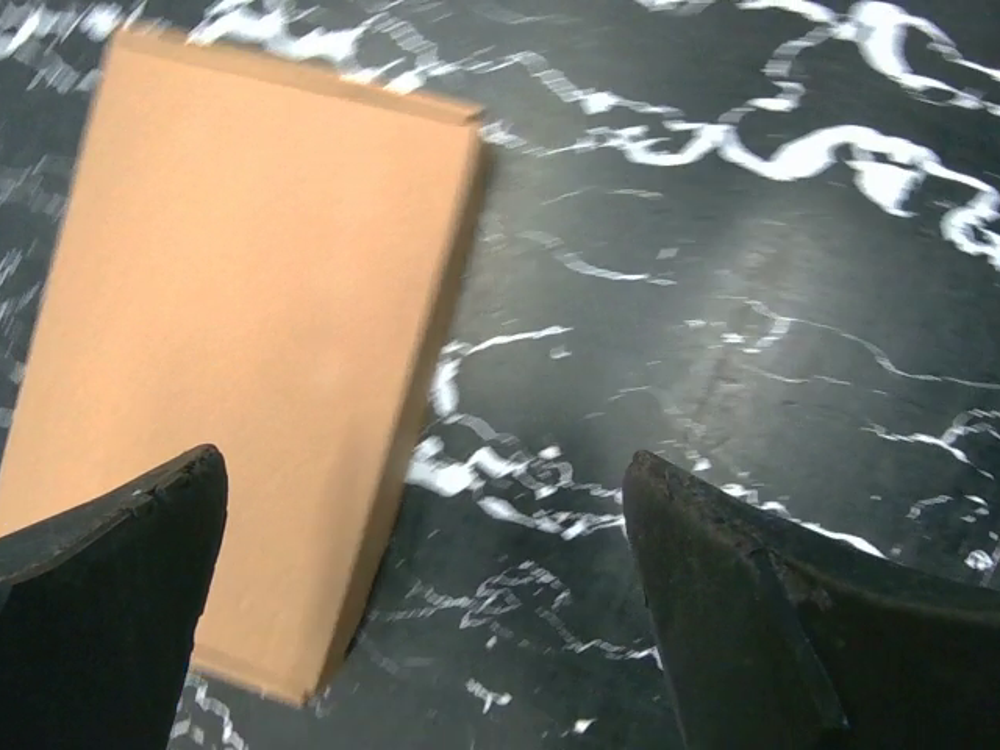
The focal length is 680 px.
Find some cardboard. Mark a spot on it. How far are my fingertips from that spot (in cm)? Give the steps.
Where the fingertips would meet: at (422, 462), depth ≈ 14.9 cm
Cardboard: at (267, 238), depth ≈ 21.9 cm
Ahead = object depth − fingertip depth = 21.9 − 14.9 = 7.0 cm
Right of the fingertips ≈ -5.1 cm
Down from the fingertips ≈ -6.4 cm
Distance = √(ahead² + right² + down²) = √(7.0² + (-5.1)² + (-6.4)²) = 10.8 cm
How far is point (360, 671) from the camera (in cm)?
25.2
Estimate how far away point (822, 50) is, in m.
0.221
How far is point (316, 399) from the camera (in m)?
0.218
